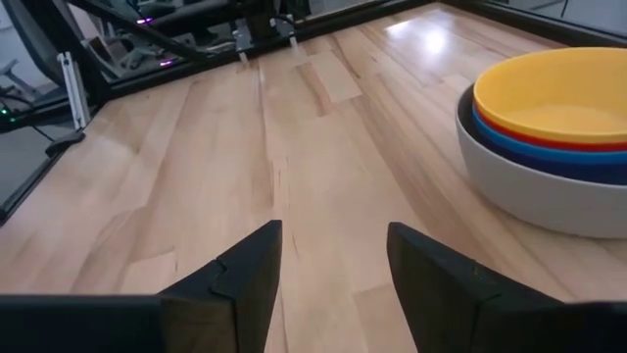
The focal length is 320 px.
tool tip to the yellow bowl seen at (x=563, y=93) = 23.3cm.
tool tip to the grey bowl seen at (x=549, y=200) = 14.5cm.
